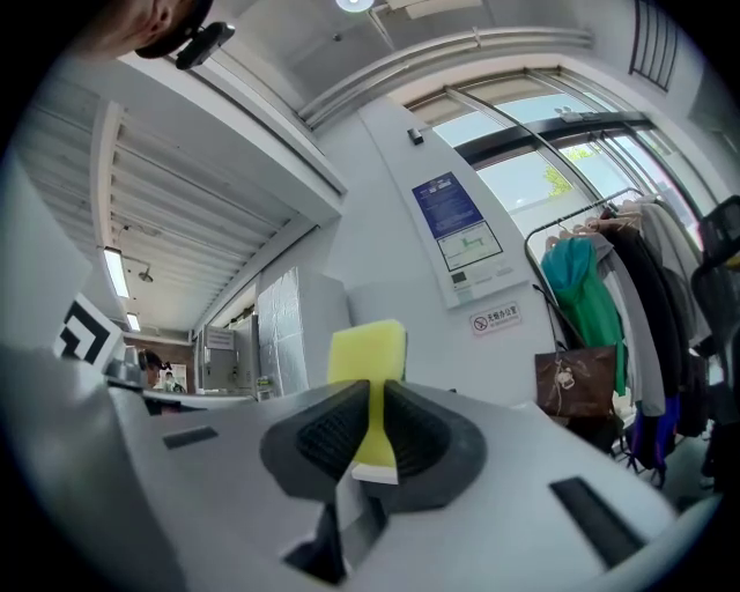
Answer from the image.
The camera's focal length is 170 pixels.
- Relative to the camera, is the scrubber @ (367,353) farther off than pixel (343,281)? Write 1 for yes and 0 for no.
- 0
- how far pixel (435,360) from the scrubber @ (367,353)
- 84cm
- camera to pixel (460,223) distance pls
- 89cm
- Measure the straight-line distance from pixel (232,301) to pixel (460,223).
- 309cm
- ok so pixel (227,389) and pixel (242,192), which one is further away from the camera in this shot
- pixel (242,192)
